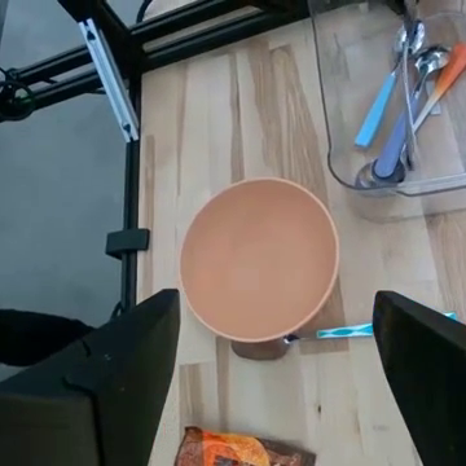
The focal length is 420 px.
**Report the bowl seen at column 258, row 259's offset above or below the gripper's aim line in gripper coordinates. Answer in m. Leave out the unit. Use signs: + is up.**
-0.120

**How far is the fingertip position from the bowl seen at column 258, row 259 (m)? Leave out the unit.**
0.325

